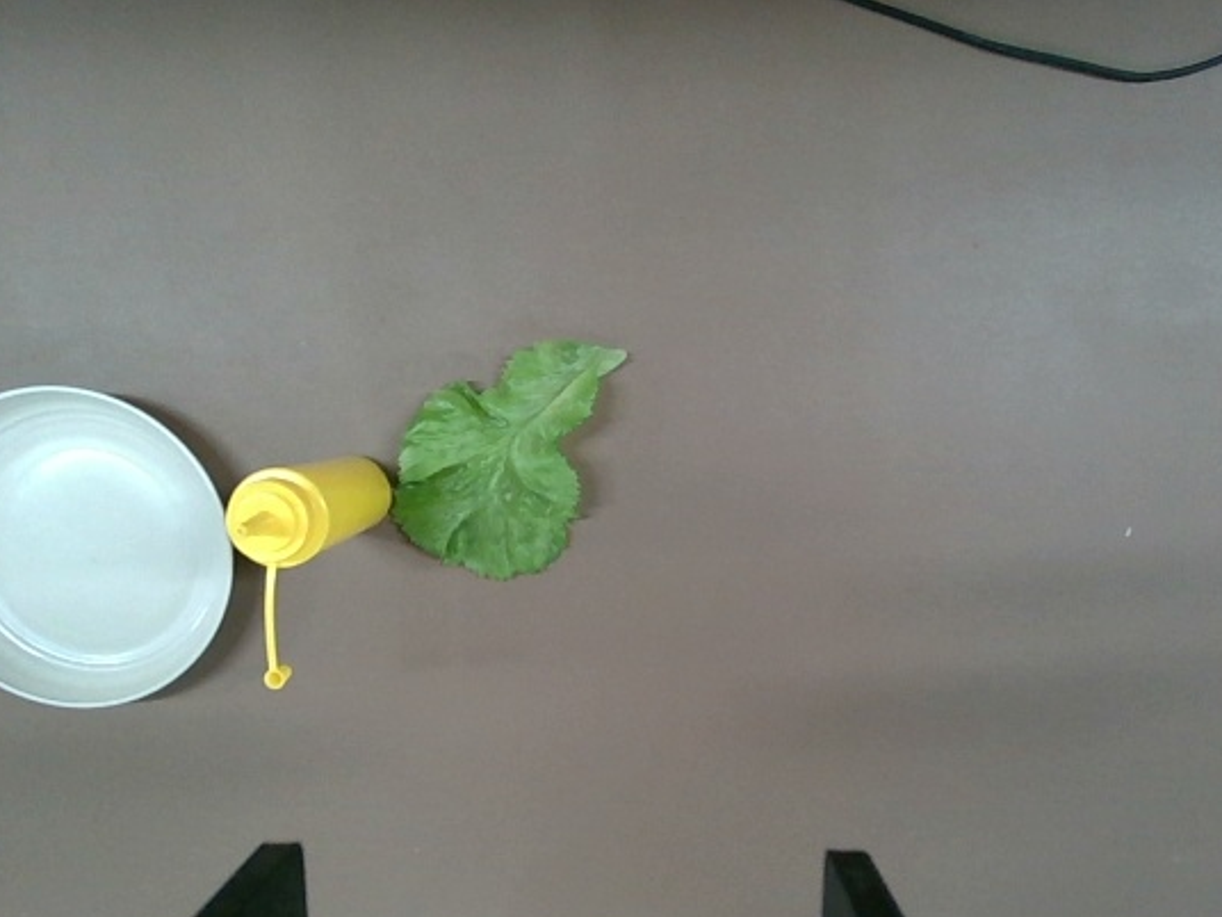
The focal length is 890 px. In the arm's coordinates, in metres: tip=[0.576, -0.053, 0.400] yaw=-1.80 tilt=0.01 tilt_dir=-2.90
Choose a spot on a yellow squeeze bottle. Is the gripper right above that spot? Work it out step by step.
Yellow squeeze bottle: pixel (288, 512)
Spot straight below the gripper: (603, 562)
Offset right in the picture: about -0.142 m
Offset up in the picture: about 0.048 m
Picture right, in the arm's axes = (cos(yaw), sin(yaw)) = (cos(-1.80), sin(-1.80)) = (-0.227, -0.974)
Picture up, in the arm's axes = (-sin(yaw), cos(yaw)) = (0.974, -0.227)
Move = offset right * picture right + offset up * picture up = -0.142 * (-0.227, -0.974) + 0.048 * (0.974, -0.227) = (0.079, 0.127) m
Goal = tip + move = (0.576, -0.053) + (0.079, 0.127) = (0.655, 0.074) m
Length of the move = sqrt(0.079^2 + 0.127^2) = 0.150 m
Lined up (within 0.02 m)? 0.150 >= 0.02, so no
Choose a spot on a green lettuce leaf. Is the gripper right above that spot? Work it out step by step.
Green lettuce leaf: pixel (484, 475)
Spot straight below the gripper: (603, 562)
Offset right in the picture: about -0.071 m
Offset up in the picture: about 0.057 m
Picture right, in the arm's axes = (cos(yaw), sin(yaw)) = (cos(-1.80), sin(-1.80)) = (-0.227, -0.974)
Picture up, in the arm's axes = (-sin(yaw), cos(yaw)) = (0.974, -0.227)
Move = offset right * picture right + offset up * picture up = -0.071 * (-0.227, -0.974) + 0.057 * (0.974, -0.227) = (0.072, 0.056) m
Goal = tip + move = (0.576, -0.053) + (0.072, 0.056) = (0.648, 0.003) m
Length of the move = sqrt(0.072^2 + 0.056^2) = 0.091 m
Lined up (within 0.02 m)? 0.091 >= 0.02, so no
